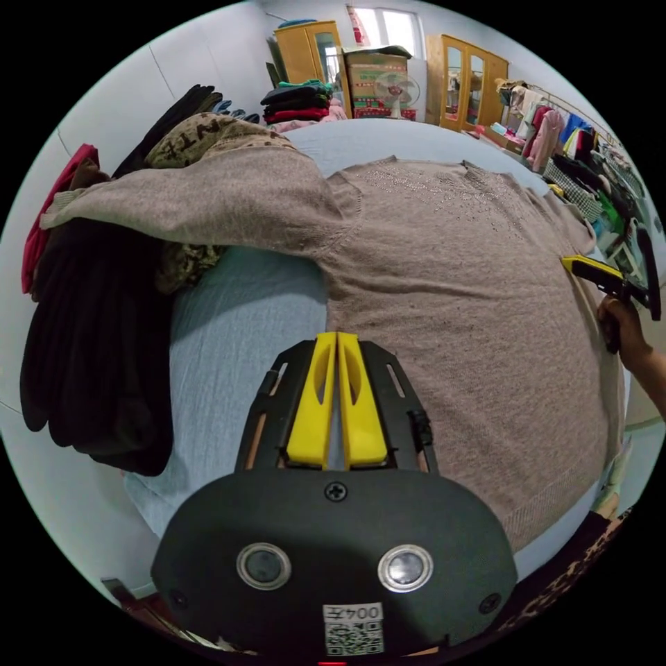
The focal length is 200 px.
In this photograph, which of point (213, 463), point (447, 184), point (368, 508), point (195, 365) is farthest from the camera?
point (447, 184)

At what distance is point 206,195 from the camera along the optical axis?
5.92 inches

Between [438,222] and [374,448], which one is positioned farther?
[438,222]

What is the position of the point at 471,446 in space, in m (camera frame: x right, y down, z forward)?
(0.117, 0.092, 0.128)

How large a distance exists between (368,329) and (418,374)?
5.9cm

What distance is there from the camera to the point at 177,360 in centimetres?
19.6

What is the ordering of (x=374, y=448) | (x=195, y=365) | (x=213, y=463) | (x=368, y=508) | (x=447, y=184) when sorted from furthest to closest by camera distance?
(x=447, y=184) → (x=195, y=365) → (x=213, y=463) → (x=374, y=448) → (x=368, y=508)

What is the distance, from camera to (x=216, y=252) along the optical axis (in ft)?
0.68

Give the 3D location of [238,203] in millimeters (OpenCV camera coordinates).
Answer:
(-94, -133, 153)

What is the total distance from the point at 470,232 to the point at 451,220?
3.0 cm

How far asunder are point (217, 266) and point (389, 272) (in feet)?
0.75

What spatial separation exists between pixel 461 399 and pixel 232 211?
27.4 cm

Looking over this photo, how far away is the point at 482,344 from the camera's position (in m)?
0.15

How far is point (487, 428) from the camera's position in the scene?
0.425 ft

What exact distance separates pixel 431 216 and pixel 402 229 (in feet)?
0.19

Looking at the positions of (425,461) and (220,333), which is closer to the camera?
(425,461)

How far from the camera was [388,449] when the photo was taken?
2.48 inches

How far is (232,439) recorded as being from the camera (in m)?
0.16

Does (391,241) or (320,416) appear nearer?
(320,416)

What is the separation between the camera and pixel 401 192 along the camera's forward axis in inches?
9.35

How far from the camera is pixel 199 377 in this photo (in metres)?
0.18

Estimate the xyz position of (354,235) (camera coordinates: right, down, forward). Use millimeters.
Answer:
(22, -114, 200)

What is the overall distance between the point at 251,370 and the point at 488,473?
9.58 inches
